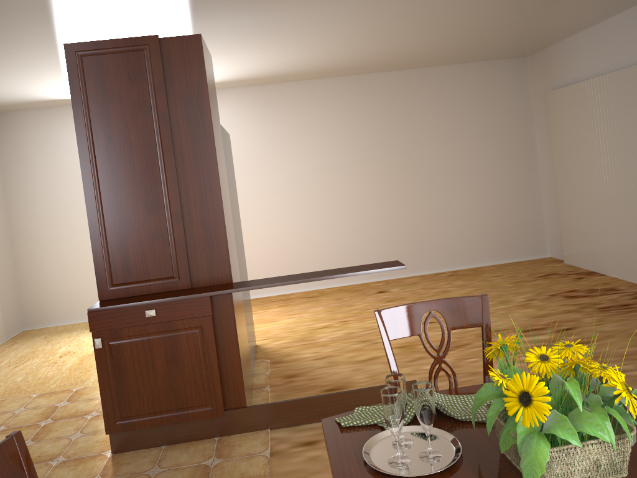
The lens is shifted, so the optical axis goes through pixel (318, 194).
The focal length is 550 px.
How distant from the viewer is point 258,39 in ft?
14.1

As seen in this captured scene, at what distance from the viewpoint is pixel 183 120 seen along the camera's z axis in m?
3.03

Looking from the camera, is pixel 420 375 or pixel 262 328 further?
pixel 262 328

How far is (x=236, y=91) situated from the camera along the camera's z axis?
20.9 ft

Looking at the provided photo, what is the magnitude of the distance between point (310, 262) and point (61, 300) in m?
2.86

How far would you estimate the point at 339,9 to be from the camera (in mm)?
3756

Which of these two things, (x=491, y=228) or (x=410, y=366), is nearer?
(x=410, y=366)

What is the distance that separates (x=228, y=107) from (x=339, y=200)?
1682 millimetres

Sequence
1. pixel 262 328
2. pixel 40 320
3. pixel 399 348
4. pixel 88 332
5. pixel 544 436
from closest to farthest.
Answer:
pixel 544 436 < pixel 399 348 < pixel 262 328 < pixel 88 332 < pixel 40 320

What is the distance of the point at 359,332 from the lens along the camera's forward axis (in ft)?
15.1

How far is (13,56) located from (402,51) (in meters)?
3.41

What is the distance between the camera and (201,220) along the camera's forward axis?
3057 millimetres

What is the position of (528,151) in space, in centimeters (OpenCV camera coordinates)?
(256, -53, 670)

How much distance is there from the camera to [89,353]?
492cm

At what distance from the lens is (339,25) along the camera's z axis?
164 inches

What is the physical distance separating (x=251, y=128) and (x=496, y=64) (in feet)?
9.98

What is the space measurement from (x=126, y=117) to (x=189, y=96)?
0.35m

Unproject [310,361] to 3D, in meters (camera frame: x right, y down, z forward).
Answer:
(-0.06, 1.22, 4.02)

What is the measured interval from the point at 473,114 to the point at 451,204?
1.11 m

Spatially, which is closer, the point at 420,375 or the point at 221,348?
the point at 221,348

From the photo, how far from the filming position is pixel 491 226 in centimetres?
668

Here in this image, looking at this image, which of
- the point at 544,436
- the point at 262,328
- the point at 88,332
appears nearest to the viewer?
the point at 544,436

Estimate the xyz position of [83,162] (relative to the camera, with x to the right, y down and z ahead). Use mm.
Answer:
(-1268, -177, 2970)
